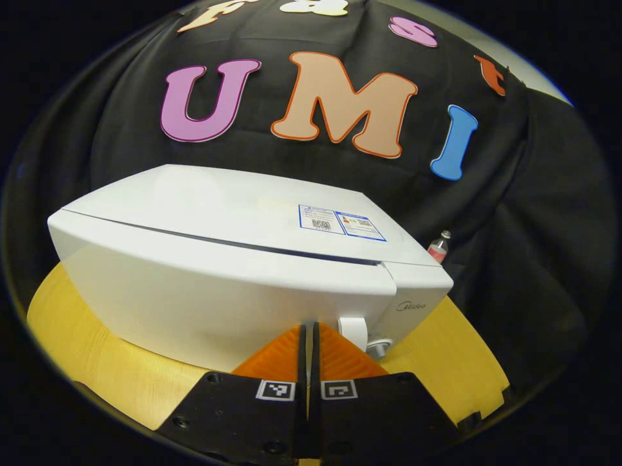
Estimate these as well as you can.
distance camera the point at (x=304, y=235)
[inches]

6.1

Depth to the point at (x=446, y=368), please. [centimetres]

25.5

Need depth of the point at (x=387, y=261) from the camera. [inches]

5.8

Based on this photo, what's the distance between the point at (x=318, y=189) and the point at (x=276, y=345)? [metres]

0.257

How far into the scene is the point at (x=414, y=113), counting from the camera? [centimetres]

42.9

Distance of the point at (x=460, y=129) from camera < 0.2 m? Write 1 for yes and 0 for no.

0

